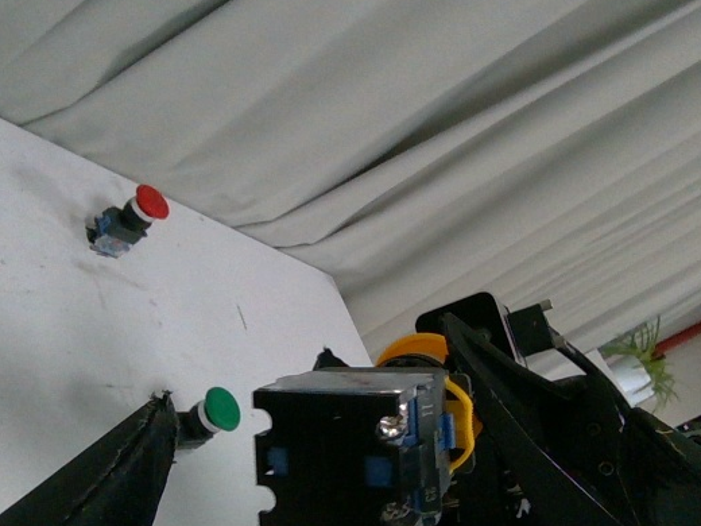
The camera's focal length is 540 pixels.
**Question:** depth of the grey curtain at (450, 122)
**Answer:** It's 736mm away.

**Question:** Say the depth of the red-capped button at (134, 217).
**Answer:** Estimated at 497mm.

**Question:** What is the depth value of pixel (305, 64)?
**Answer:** Approximately 555mm.

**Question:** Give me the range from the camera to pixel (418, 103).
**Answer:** Close to 668mm.

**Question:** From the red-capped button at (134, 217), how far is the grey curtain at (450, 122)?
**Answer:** My estimate is 438mm.

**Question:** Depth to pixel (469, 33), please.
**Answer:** Around 599mm.

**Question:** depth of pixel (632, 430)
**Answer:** I'd estimate 94mm.

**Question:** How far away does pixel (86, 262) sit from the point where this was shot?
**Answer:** Roughly 489mm.

